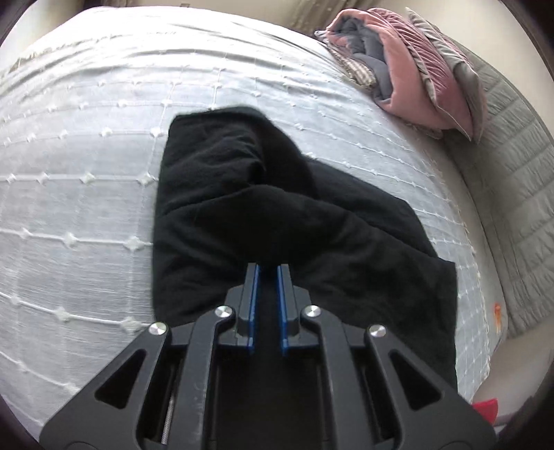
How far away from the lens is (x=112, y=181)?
0.169 meters

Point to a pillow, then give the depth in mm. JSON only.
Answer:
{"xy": [411, 66], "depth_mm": 475}

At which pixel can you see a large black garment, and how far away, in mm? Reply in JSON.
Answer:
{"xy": [277, 221], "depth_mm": 138}

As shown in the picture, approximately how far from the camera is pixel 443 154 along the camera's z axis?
2.450ft

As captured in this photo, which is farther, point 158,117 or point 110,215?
point 158,117

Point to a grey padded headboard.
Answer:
(515, 193)

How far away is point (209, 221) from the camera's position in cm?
12.5

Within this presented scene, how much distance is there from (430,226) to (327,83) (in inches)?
17.98

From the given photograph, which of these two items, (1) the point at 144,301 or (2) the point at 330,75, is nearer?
(1) the point at 144,301

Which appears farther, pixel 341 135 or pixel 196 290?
pixel 341 135

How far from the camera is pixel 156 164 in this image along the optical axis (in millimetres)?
196

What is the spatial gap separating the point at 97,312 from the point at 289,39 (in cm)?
101.7

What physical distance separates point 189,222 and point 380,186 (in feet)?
1.088

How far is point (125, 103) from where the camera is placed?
8.63 inches

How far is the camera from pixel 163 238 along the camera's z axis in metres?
0.120

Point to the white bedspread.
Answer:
(76,179)

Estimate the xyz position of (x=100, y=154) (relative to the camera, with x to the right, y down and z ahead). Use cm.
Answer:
(-18.6, -7.2, 17.4)

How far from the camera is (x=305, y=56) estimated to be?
0.584 metres

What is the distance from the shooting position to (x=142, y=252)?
154 mm

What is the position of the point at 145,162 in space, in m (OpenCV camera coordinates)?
(-0.129, -0.060, 0.192)

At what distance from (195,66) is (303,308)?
42.9 centimetres
